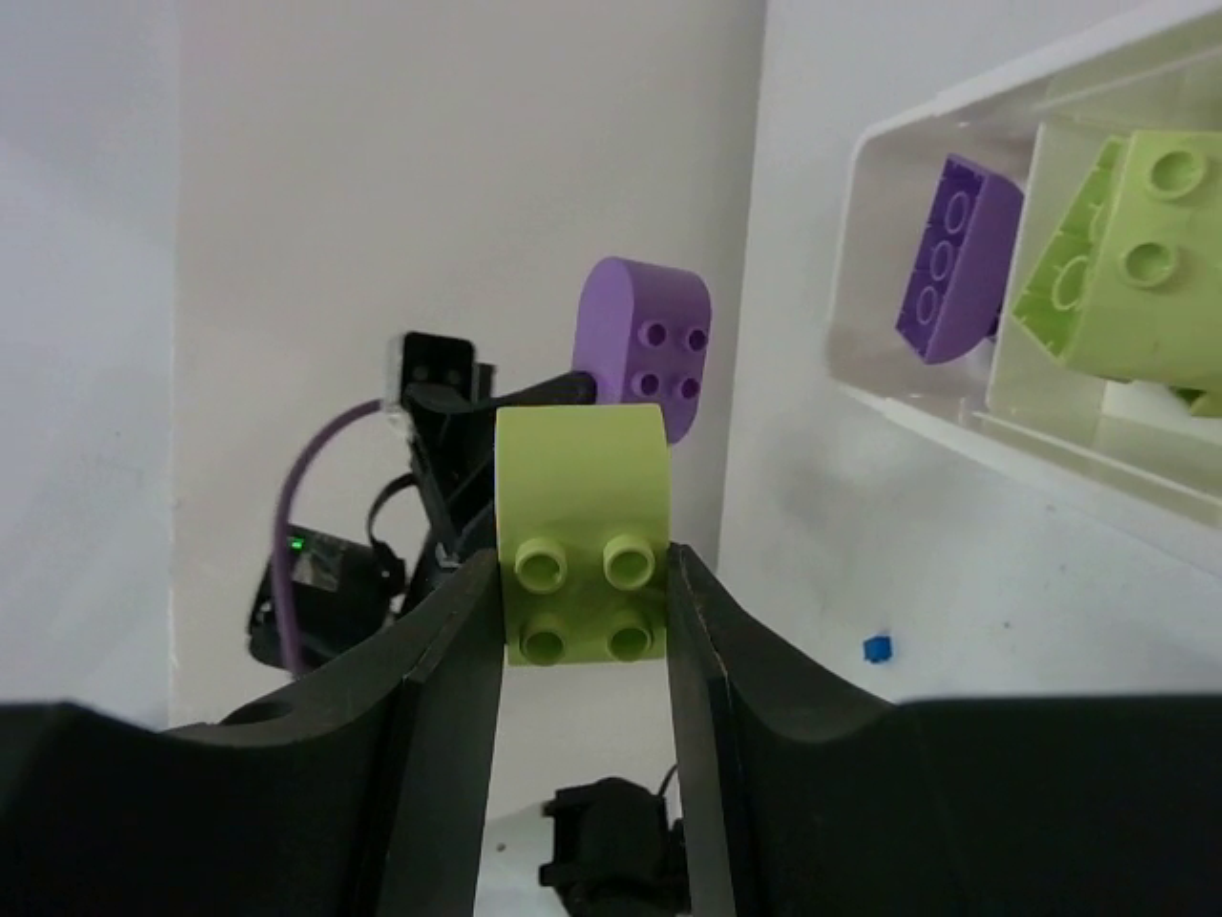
> A tight bounding box around the yellow-green brick seen at (583, 472) must grow to also include the tiny blue brick seen at (875, 648). Which side edge has to be pushed outward, the left or right one?
Right.
> In image coordinates where x increases rightward, what sign, positive or negative, does the horizontal displacement from the purple brick seen at (642, 314) to the tiny blue brick seen at (875, 648) have?
Positive.
> If the tiny blue brick seen at (875, 648) and the purple brick seen at (642, 314) were towed in a line straight toward the camera, would the purple brick seen at (642, 314) be in front?
Yes.
> If objects in the photo were listed from top to bottom, which of the tiny blue brick seen at (875, 648) or the yellow-green brick seen at (583, 472) would come earlier?
The yellow-green brick.
> After mirroring the image left-to-right, which would appear higher, the tiny blue brick seen at (875, 648) or the yellow-green brick seen at (583, 472)?
The yellow-green brick.
